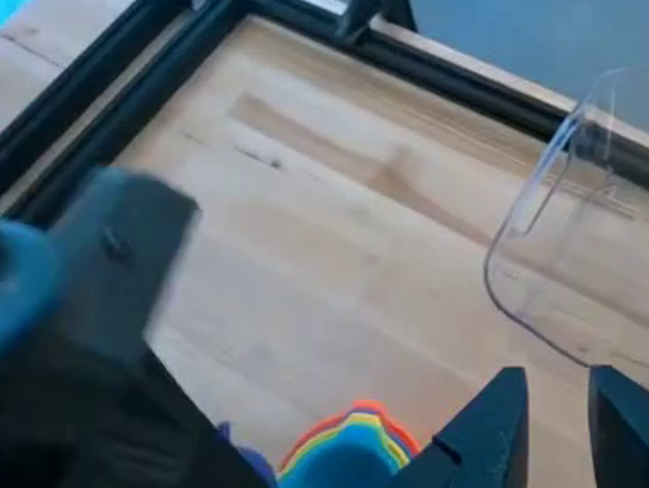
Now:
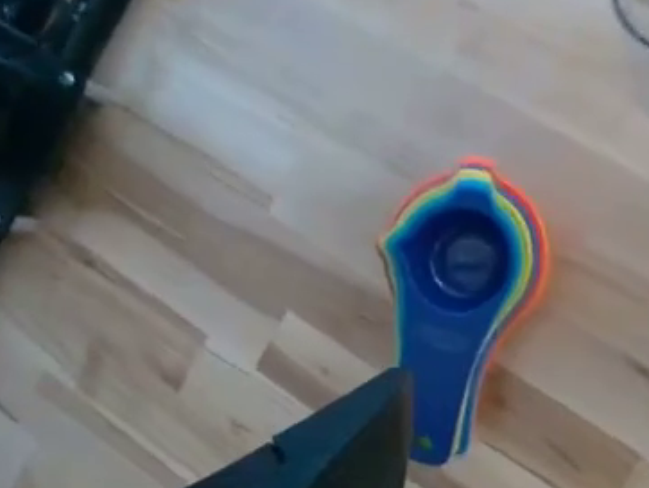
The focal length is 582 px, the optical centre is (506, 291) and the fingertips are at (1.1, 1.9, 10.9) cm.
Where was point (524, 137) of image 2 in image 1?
[413, 376]
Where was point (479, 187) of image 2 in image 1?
[368, 431]
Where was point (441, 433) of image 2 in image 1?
out of view
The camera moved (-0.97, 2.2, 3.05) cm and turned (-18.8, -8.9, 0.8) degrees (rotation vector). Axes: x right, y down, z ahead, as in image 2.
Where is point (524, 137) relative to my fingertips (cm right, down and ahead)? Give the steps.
Same point in image 1: (413, 376)
Lens distortion: small
Without the rotation = (413, 376) rotated by (18.8, 8.9, -0.8) degrees = (505, 184)
Disparity in y = 184 − 137 = 47 px
Pixels from centre = 184 − 291 = -107 px
Depth = (focal length × move down − pixels from centre × move ahead) ÷ disparity = (582 × 2.2 − (-107) × 3.05) ÷ 47 = (1280.4 − (-326.35)) ÷ 47 = 1606.75 ÷ 47 = 34.2 cm
Right of the camera = (x − centre x) × depth ÷ focal length = (524 − 506) × 34.2 ÷ 582 = 1.1 cm
Down from the camera = (y − centre y) × depth ÷ focal length = (137 − 291) × 34.2 ÷ 582 = -9.0 cm
Offset = (right, down, depth) − fingertips = (1.1, -9.0, 34.2) − (1.1, 1.9, 10.9) = (0.0, -10.9, 23.3) cm
Between the fingers? no
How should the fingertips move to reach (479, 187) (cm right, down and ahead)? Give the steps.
Same point in image 1: (368, 431)
Lens distortion: small
Without the rotation = (368, 431) rotated by (18.8, 8.9, -0.8) degrees = (464, 237)
Disparity in y = 237 − 187 = 50 px
Pixels from centre = 237 − 291 = -54 px
Depth = (focal length × move down − pixels from centre × move ahead) ÷ disparity = (582 × 2.2 − (-54) × 3.05) ÷ 50 = (1280.4 − (-164.7)) ÷ 50 = 1445.1 ÷ 50 = 28.9 cm
Right of the camera = (x − centre x) × depth ÷ focal length = (479 − 506) × 28.9 ÷ 582 = -1.3 cm
Down from the camera = (y − centre y) × depth ÷ focal length = (187 − 291) × 28.9 ÷ 582 = -5.2 cm
Offset = (right, down, depth) − fingertips = (-1.3, -5.2, 28.9) − (1.1, 1.9, 10.9) = (-2.4, -7.1, 18.0) cm
Between the fingers? no
